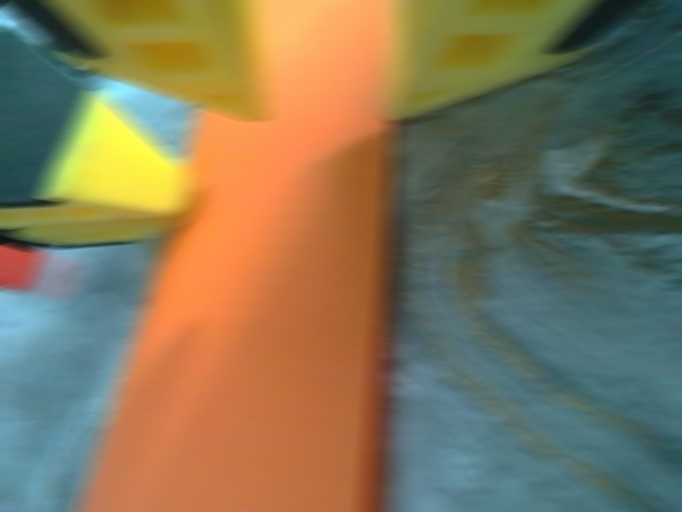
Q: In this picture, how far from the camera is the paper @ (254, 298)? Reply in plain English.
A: The depth is 10.0 centimeters.
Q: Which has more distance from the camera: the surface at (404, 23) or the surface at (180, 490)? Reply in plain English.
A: The surface at (180, 490) is farther.
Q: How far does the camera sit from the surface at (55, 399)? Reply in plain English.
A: Roughly 17.4 centimeters from the viewpoint.
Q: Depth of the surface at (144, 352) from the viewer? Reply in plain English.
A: Its depth is about 12.7 centimeters.
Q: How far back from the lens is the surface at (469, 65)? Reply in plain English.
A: Close to 7.0 centimeters.
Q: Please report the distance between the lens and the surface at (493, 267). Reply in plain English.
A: 6.6 centimeters from the camera.
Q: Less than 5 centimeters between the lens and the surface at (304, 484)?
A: no
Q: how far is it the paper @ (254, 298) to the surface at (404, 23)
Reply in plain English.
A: roughly 6.6 centimeters
